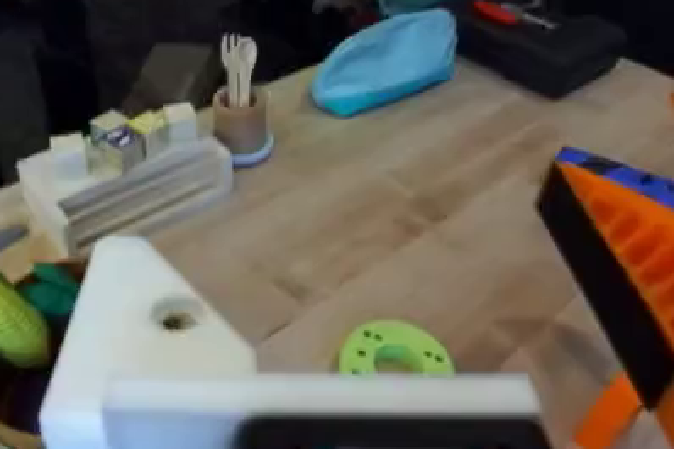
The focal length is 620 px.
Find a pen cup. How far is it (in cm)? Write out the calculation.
Pixel: (241, 122)
Endpoints: (213, 129), (265, 123)
Size in the image = sqrt((265 - 213)^2 + (129 - 123)^2) = 52 px
True size ≈ 5.8 cm
Distance = focal length * true size / size in the image = 620 * 5.8 / 52 = 69.2 cm
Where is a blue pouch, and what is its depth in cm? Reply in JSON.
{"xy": [390, 61], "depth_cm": 78.5}
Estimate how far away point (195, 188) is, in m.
0.634
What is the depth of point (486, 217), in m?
0.638
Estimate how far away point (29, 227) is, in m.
0.608
